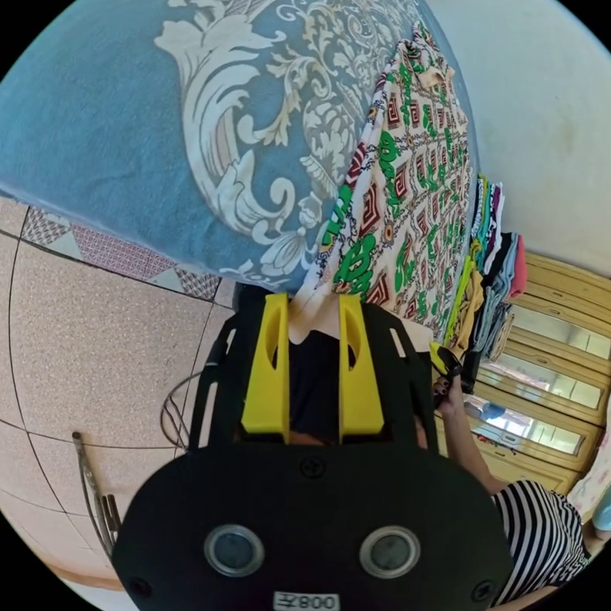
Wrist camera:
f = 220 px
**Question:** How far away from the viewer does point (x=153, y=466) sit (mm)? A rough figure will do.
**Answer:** about 768 millimetres

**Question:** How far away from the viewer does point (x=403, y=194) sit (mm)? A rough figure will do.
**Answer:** about 277 millimetres

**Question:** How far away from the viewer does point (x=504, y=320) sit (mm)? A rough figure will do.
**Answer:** about 1079 millimetres

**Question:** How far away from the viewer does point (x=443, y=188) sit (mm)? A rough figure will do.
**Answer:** about 420 millimetres

